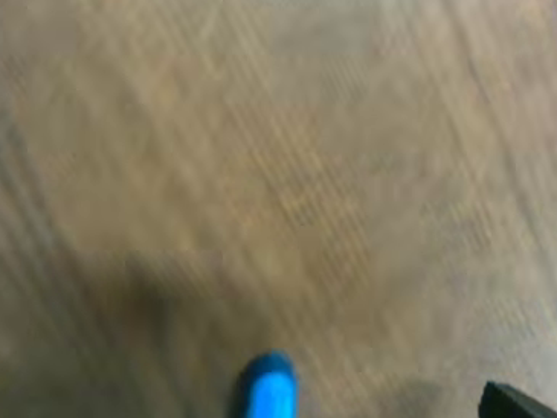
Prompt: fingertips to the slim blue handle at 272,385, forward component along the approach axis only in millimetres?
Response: 13 millimetres.

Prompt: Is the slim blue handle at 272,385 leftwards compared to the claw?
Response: No.

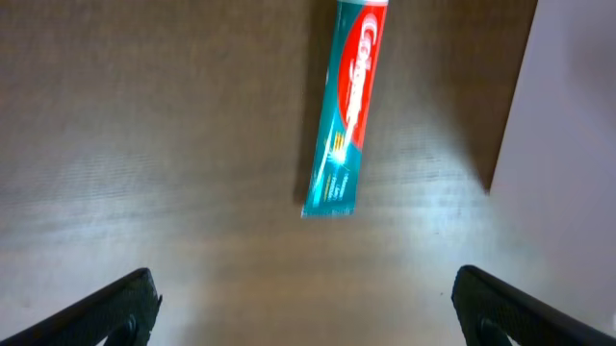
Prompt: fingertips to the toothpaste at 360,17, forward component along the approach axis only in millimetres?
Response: 72 millimetres.

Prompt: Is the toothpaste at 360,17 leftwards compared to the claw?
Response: No.

